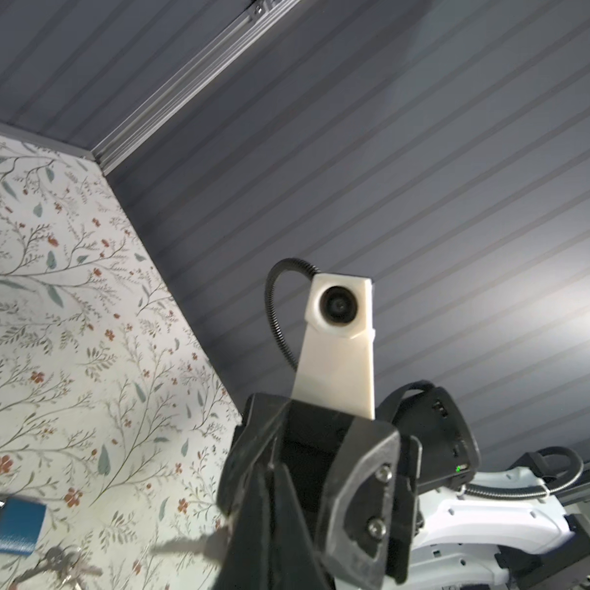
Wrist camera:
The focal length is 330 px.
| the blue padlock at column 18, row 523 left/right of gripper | left |
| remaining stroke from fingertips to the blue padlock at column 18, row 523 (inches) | 4.4 |
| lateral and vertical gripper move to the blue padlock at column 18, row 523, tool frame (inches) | 8.2 to the left and 7.9 down |
